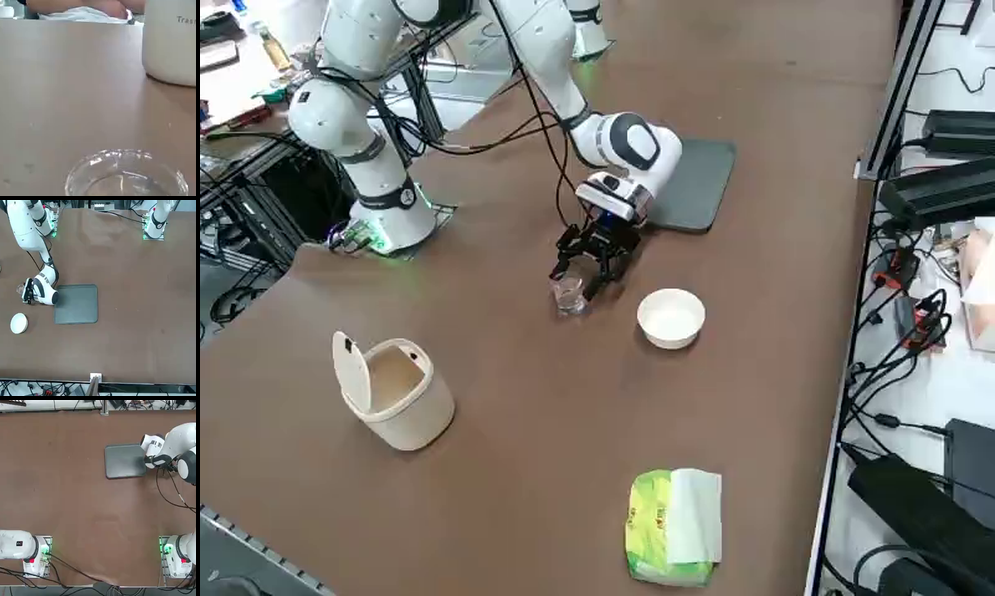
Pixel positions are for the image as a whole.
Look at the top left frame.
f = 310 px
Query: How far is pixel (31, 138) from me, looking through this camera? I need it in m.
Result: About 0.305 m.
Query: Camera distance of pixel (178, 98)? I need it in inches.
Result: Roughly 15.3 in.
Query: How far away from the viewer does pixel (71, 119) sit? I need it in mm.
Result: Close to 336 mm.
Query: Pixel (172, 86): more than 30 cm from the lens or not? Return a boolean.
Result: True
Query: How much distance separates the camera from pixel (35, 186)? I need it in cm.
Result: Looks like 24.7 cm.
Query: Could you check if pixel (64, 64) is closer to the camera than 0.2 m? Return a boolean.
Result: False
